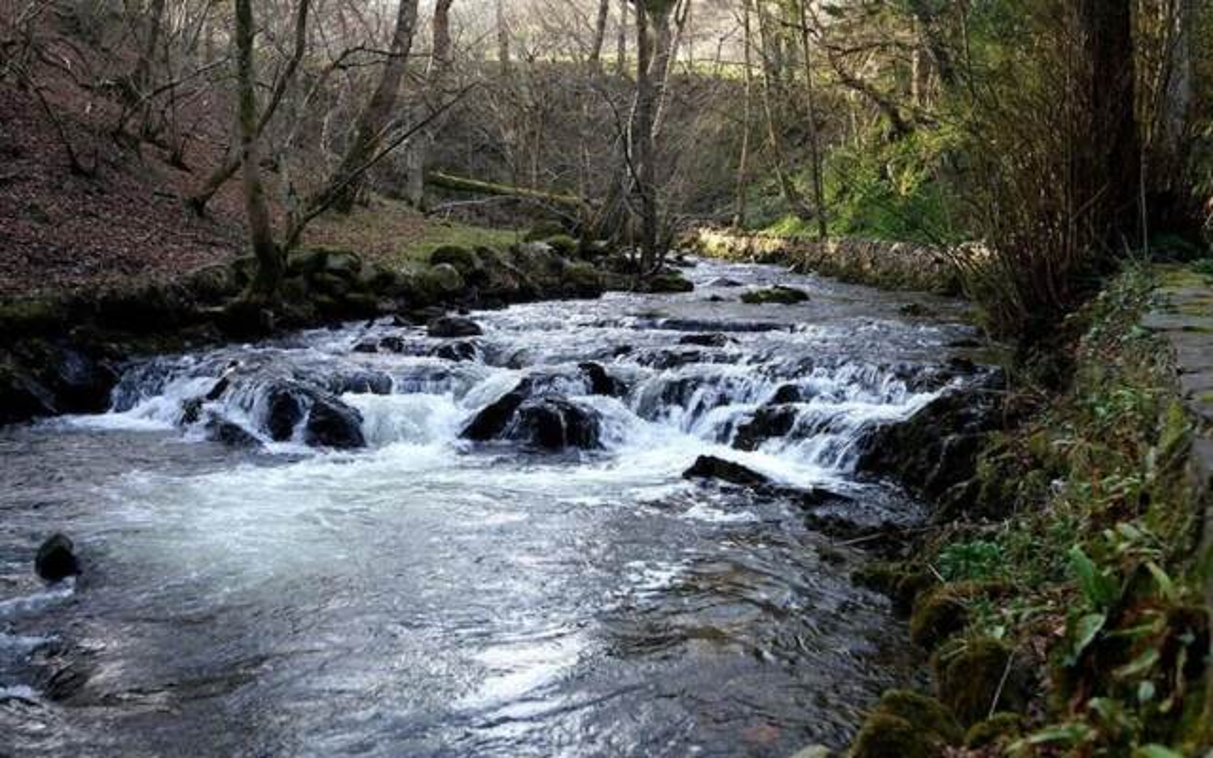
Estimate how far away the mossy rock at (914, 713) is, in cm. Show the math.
Endpoints: (882, 696), (961, 734)
True size ≈ 31.2 cm
Apparent size = √((961 - 882)² + (734 - 696)²) = 88 px
Focal length ≈ 1010 px
Depth = focal length · true size / apparent size = 1010 · 31.2 / 88 = 358.1 cm
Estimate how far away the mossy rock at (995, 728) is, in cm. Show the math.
Endpoints: (965, 744), (1024, 723)
True size ≈ 20.5 cm
Apparent size = √((1024 - 965)² + (744 - 723)²) = 63 px
Depth = focal length · true size / apparent size = 1010 · 20.5 / 63 = 328.7 cm
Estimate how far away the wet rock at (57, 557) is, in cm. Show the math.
Endpoints: (57, 532), (57, 582)
True size ≈ 31.1 cm
Apparent size = 582 - 532 = 50 px
Depth = focal length · true size / apparent size = 1010 · 31.1 / 50 = 628.2 cm
